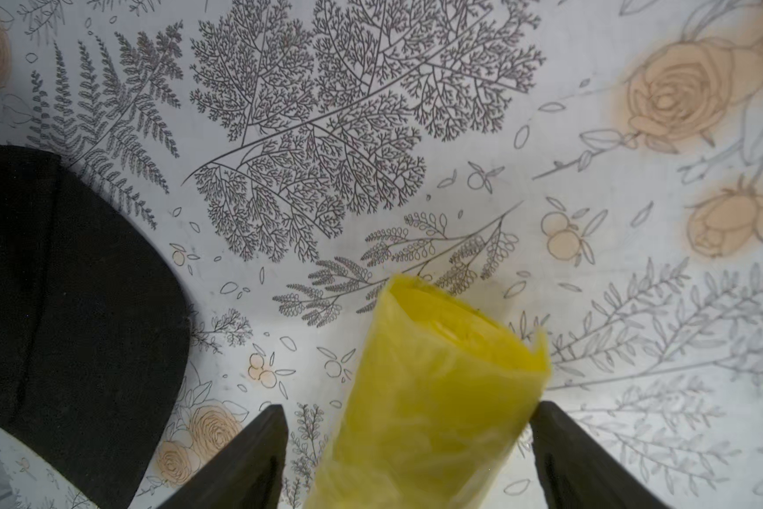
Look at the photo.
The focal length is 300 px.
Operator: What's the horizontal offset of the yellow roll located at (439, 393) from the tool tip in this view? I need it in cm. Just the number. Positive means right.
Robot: 0.8
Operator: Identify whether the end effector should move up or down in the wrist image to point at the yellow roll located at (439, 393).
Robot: up
